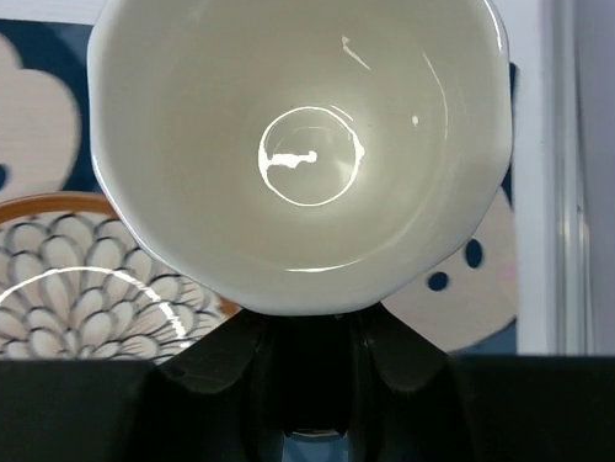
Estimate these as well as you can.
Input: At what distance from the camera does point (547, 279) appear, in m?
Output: 0.338 meters from the camera.
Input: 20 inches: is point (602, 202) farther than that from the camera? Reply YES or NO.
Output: NO
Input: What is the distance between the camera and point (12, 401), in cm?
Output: The depth is 3.3 centimeters.
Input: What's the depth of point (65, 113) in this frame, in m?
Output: The camera is 0.298 meters from point (65, 113).
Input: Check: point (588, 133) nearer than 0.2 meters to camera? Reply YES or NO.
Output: NO
